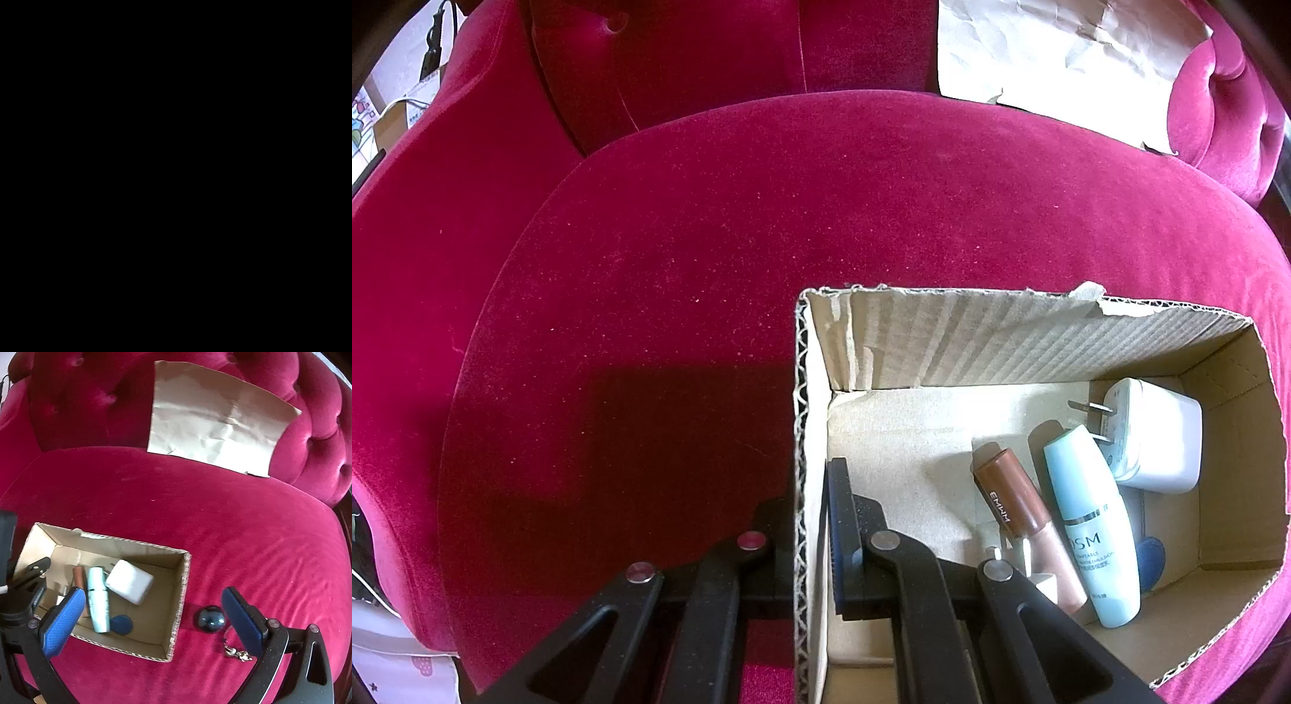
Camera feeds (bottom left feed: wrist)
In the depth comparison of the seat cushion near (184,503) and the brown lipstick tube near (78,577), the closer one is the brown lipstick tube.
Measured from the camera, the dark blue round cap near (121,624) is 19.3 centimetres away.
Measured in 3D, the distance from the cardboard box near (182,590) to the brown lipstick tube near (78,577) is 14.6 centimetres.
